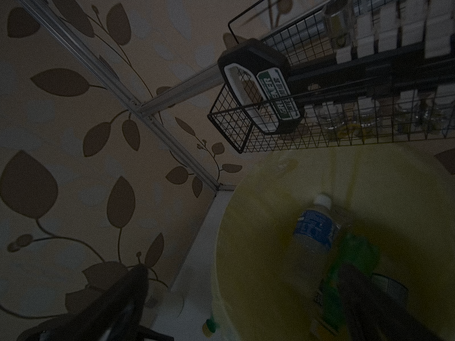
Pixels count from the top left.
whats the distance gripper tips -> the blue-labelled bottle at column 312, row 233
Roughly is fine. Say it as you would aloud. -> two hundred eighty-three millimetres
